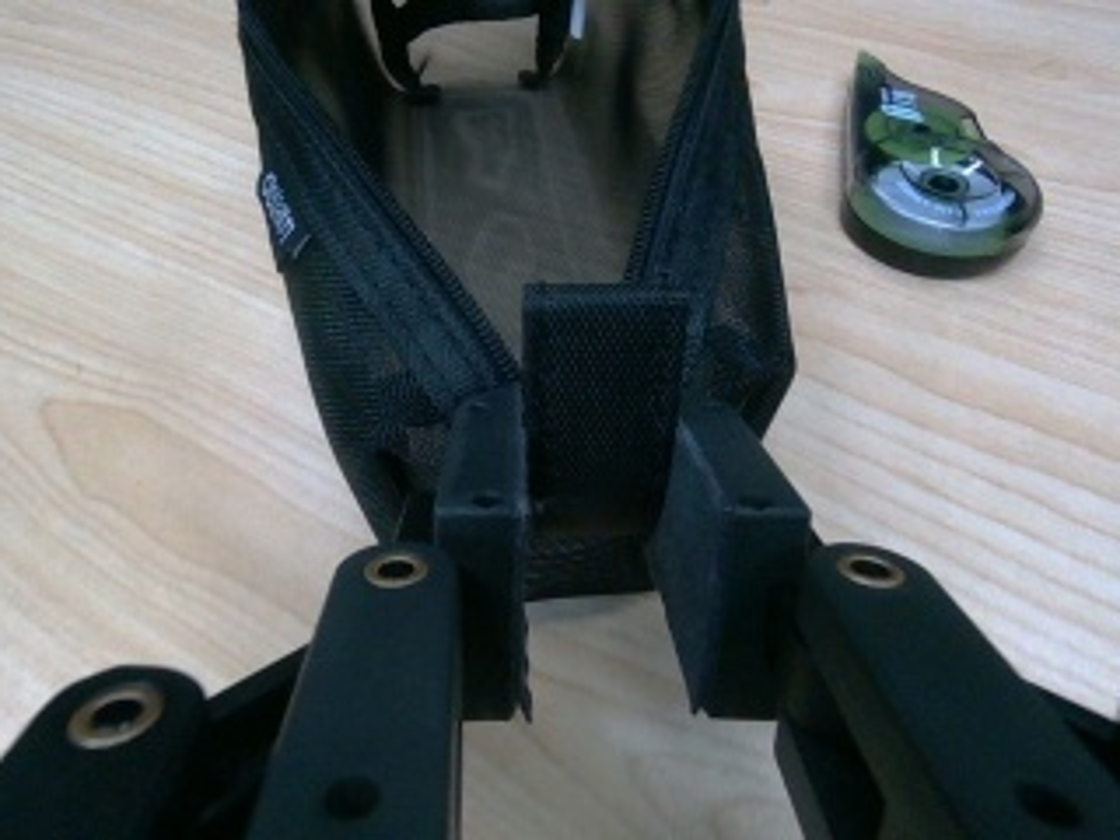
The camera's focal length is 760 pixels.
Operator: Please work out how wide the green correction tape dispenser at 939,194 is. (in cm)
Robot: roughly 5.5 cm
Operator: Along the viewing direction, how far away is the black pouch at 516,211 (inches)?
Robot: roughly 8.8 in
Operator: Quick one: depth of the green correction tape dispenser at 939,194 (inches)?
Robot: roughly 8.0 in
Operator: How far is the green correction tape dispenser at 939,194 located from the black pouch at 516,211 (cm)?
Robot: roughly 11.6 cm
